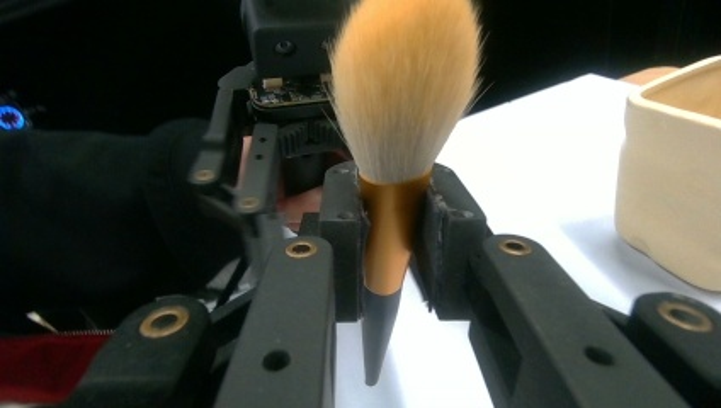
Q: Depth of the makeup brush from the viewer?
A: 78 millimeters.
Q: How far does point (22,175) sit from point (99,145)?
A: 52 millimeters.
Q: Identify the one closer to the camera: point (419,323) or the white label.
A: Not found.
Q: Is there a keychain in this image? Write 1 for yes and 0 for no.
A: 0
